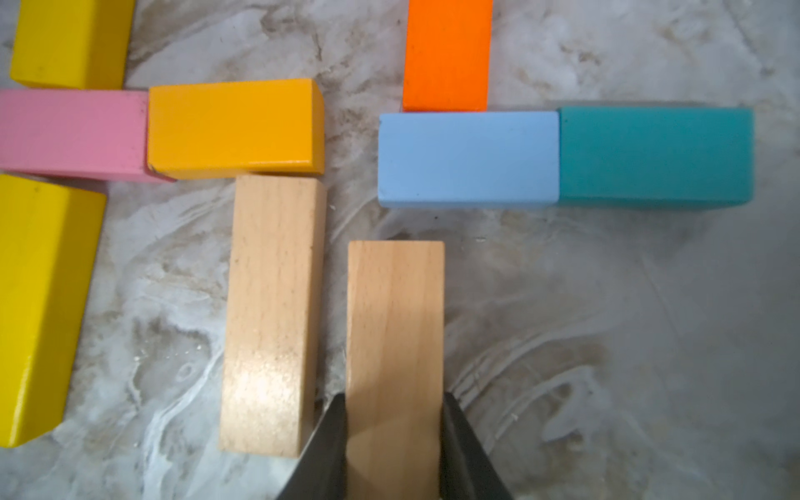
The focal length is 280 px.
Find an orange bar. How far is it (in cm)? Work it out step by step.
Pixel: (445, 54)
Edges: (405, 53), (489, 57)
Apparent span = √((489 - 405)² + (57 - 53)²) = 84 px
Actual span ≈ 2.9 cm
Distance = focal length × actual span / apparent span = 280 × 2.9 / 84 = 9.7 cm
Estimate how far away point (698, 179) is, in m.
0.09
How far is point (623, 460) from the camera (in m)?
0.10
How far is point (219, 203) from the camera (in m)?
0.11
